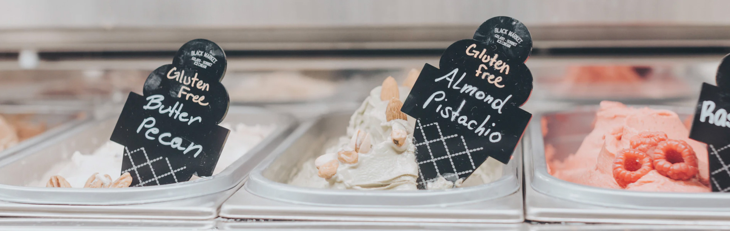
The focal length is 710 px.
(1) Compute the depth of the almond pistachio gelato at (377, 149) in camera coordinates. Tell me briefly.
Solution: The estimated depth of the almond pistachio gelato at (377, 149) from the camera is 427 mm.
